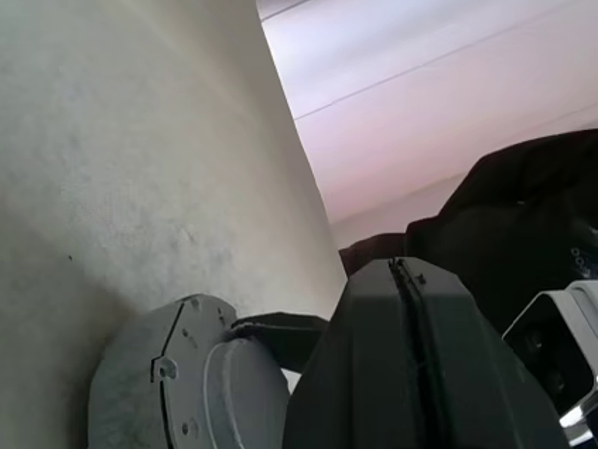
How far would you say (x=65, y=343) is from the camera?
0.18 metres

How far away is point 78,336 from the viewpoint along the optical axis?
184mm

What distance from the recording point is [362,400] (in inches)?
2.43

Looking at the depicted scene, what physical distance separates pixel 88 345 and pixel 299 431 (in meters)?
0.14

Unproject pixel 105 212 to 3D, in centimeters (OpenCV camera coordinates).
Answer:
(-7.9, -0.5, 23.2)

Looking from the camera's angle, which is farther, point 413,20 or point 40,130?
point 413,20

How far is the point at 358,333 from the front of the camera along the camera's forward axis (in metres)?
0.07

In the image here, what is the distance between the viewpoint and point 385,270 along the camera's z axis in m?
0.09

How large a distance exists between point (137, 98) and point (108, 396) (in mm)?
191

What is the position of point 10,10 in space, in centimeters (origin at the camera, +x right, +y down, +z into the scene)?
(-11.6, -8.6, 22.9)

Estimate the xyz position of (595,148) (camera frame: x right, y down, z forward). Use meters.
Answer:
(0.465, -0.119, 0.842)

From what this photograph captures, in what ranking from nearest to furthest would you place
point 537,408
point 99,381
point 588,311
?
1. point 537,408
2. point 99,381
3. point 588,311

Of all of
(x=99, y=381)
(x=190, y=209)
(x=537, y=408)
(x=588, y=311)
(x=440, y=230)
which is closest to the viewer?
(x=537, y=408)

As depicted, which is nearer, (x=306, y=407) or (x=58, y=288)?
(x=306, y=407)

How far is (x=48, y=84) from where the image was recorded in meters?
0.23

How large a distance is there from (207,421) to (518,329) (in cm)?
13.8

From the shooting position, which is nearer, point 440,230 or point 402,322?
point 402,322

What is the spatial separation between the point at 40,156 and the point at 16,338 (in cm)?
7.5

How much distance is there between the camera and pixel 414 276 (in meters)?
0.09

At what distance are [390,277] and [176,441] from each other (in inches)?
3.61

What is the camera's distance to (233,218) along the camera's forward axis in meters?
0.38

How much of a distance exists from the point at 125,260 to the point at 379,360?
0.18m

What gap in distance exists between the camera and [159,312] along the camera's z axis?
7.32 inches
